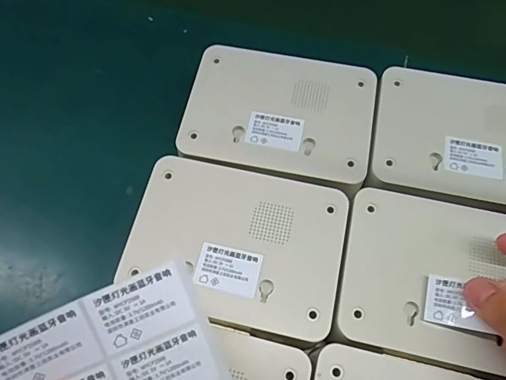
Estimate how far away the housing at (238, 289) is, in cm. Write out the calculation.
Edges: (134, 220), (338, 275)
Physical span ≈ 14.1 cm
Span in pixels = √((338 − 134)² + (275 − 220)²) = 211 px
Focal length ≈ 420 px
Depth = focal length × physical span / span in pixels = 420 × 14.1 / 211 = 28.1 cm
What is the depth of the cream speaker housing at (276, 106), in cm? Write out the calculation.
Edges: (189, 94), (372, 127)
Physical span ≈ 14.1 cm
Span in pixels = √((372 − 189)² + (127 − 94)²) = 186 px
Depth = focal length × physical span / span in pixels = 420 × 14.1 / 186 = 31.8 cm
